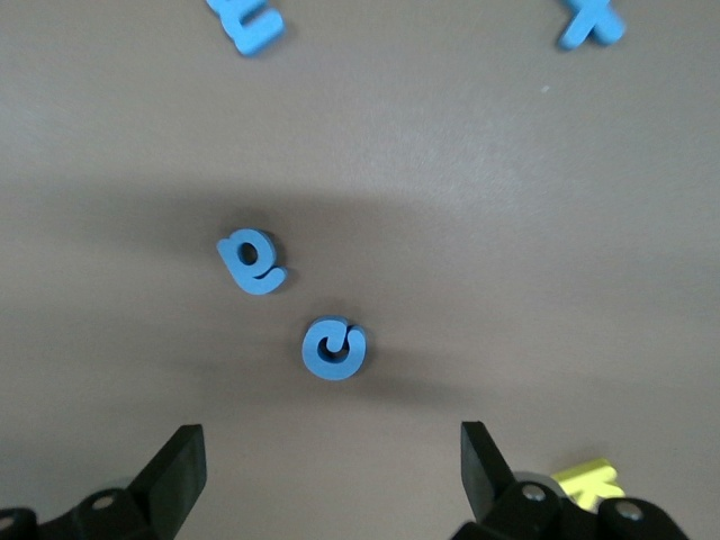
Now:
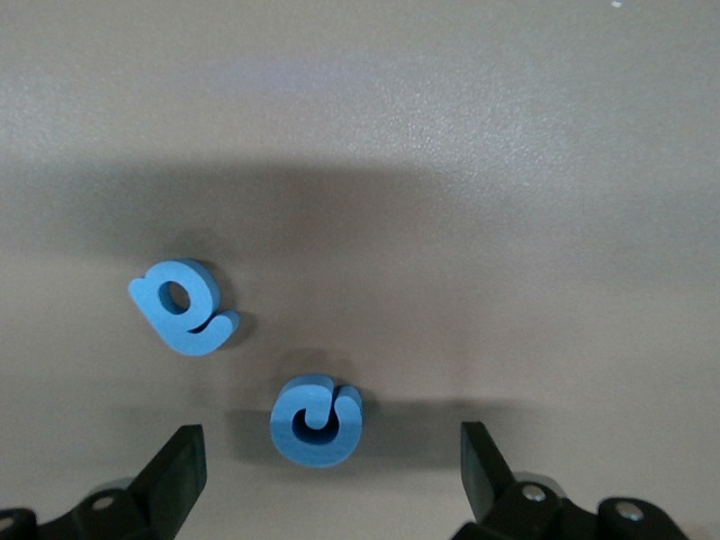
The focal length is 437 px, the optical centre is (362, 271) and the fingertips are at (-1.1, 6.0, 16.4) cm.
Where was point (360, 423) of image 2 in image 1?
[364, 351]
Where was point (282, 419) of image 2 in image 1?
[311, 343]
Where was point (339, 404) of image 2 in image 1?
[350, 336]
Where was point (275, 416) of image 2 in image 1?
[306, 341]
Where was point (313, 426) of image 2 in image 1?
[331, 350]
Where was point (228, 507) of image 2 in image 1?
[259, 408]
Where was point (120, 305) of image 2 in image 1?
[208, 257]
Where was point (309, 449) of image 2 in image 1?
[327, 366]
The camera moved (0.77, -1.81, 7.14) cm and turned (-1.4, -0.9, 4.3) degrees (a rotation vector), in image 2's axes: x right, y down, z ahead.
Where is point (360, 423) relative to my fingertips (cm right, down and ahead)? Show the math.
Same point in image 1: (364, 351)
Lens distortion: small
Corrected for the turn = (364, 351) rotated by (1.4, 0.9, -4.3) degrees = (376, 339)
Shift in y = 339 - 423 = -84 px
Pixels from centre = 339 - 271 = 68 px
Depth = (focal length * move down - pixels from centre * move ahead) / shift = (437 * (-1.81) - 68 * 7.14) / (-84) = (-790.97 - 485.52) / (-84) = -1276.49 / (-84) = 15.2 cm
Right of the camera = (x - centre x) * depth / focal length = (360 - 362) * 15.2 / 437 = -0.1 cm
Down from the camera = (y - centre y) * depth / focal length = (423 - 271) * 15.2 / 437 = 5.3 cm
From the fingertips = (right, down, depth) - fingertips = (-0.1, 5.3, 15.2) - (-1.1, 6.0, 16.4) = (1.0, -0.7, -1.2) cm
Between the fingers? yes
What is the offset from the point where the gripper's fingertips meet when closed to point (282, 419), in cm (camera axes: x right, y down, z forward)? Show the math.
Same point in image 1: (311, 343)
Lens distortion: small
Corrected for the turn = (311, 343) rotated by (1.4, 0.9, -4.3) degrees = (323, 335)
Shift in y = 335 - 419 = -84 px
Pixels from centre = 335 - 271 = 64 px
Depth = (focal length * move down - pixels from centre * move ahead) / shift = (437 * (-1.81) - 64 * 7.14) / (-84) = (-790.97 - 456.96) / (-84) = -1247.93 / (-84) = 14.9 cm
Right of the camera = (x - centre x) * depth / focal length = (282 - 362) * 14.9 / 437 = -2.7 cm
Down from the camera = (y - centre y) * depth / focal length = (419 - 271) * 14.9 / 437 = 5.0 cm
From the fingertips = (right, down, depth) - fingertips = (-2.7, 5.0, 14.9) - (-1.1, 6.0, 16.4) = (-1.6, -1.0, -1.5) cm
Between the fingers? maybe
